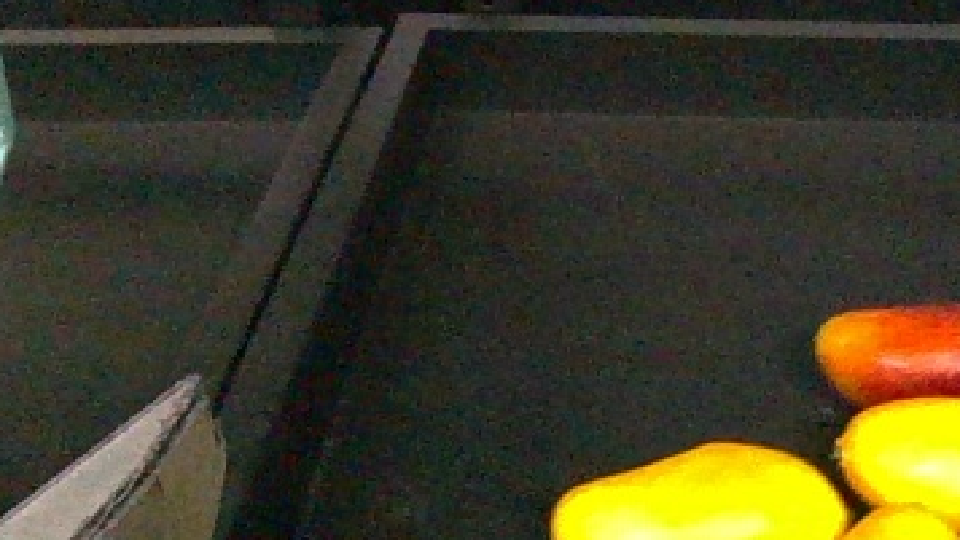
If the image were rotated by four quarter turns, would the smooth oblong yellow mango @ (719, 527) sit on the left or right?
right
If the next step is grabbing the smooth oblong yellow mango, which way, left or right in the camera image, should the gripper head?
right
